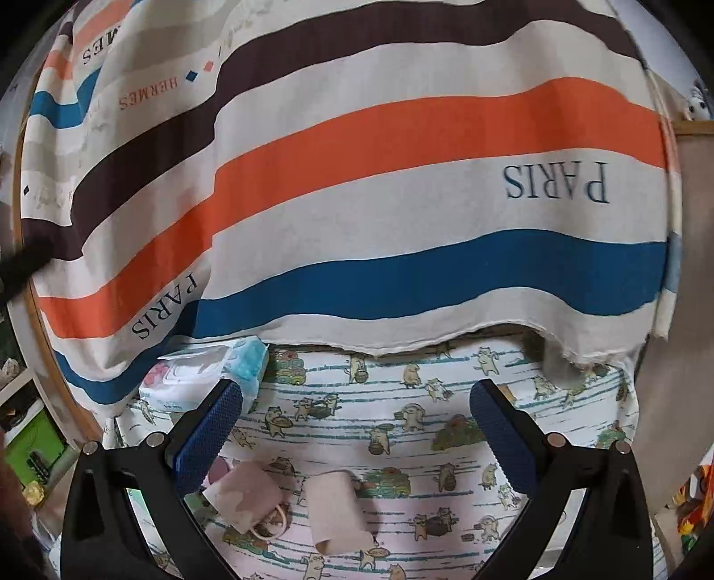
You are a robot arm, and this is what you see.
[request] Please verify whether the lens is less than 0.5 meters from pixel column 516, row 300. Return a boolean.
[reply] true
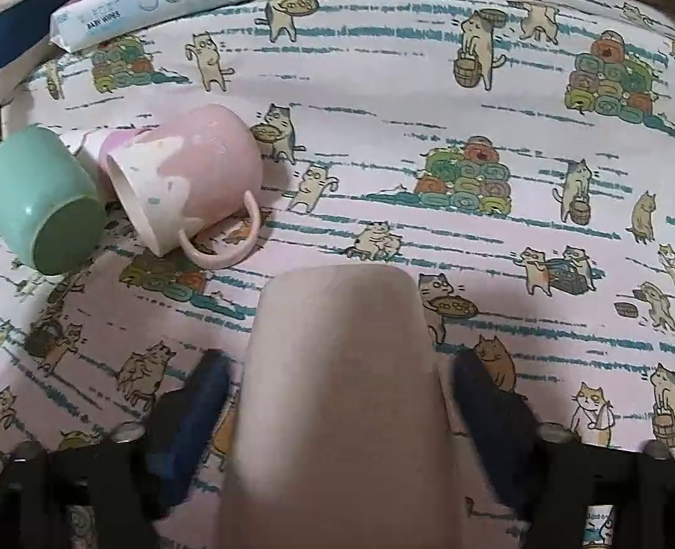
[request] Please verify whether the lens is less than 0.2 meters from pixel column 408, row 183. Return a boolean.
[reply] false
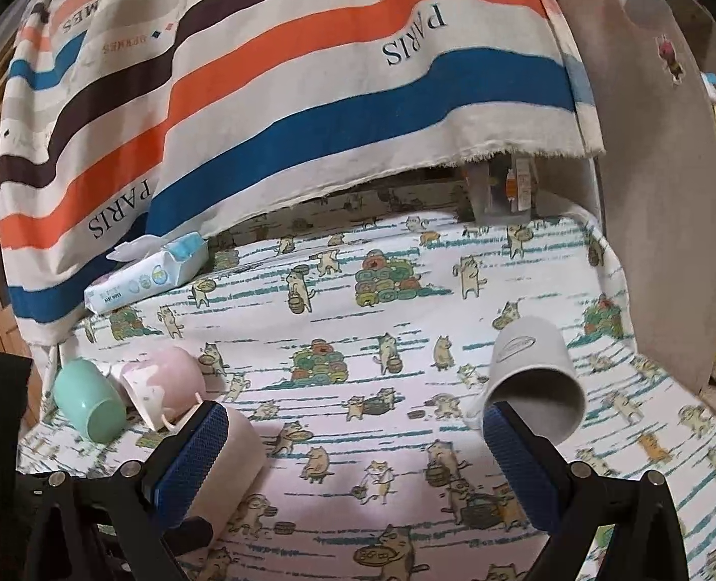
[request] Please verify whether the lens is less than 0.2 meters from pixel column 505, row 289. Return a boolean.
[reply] false
